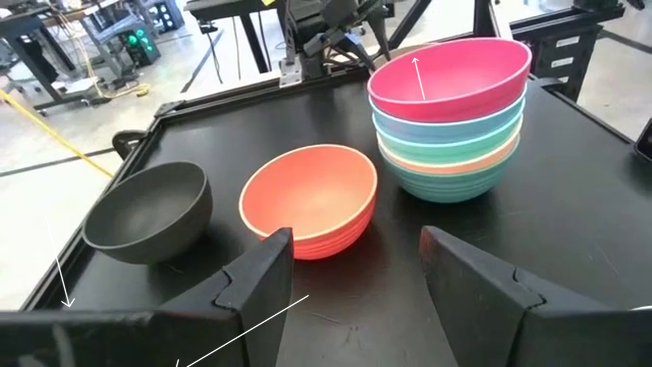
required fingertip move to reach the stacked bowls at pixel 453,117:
Right: 96 millimetres, then up: 15 millimetres, then forward: 188 millimetres.
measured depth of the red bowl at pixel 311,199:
415 millimetres.
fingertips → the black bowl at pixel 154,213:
418 millimetres.
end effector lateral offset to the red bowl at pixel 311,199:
Left: 33 millimetres.
